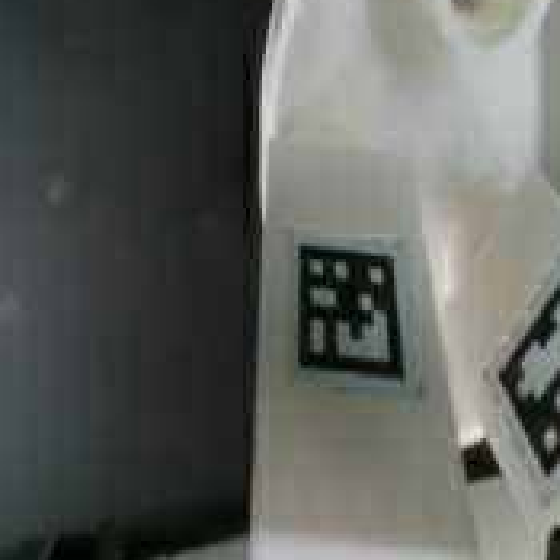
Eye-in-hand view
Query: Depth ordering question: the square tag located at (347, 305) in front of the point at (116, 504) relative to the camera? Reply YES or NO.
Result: YES
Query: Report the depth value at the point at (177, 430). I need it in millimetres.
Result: 187 millimetres
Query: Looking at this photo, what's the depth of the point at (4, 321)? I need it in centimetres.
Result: 17.4 centimetres
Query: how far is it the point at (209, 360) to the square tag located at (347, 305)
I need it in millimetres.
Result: 88 millimetres
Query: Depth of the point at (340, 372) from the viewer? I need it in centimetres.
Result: 9.6 centimetres
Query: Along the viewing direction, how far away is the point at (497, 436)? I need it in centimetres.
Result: 13.0 centimetres
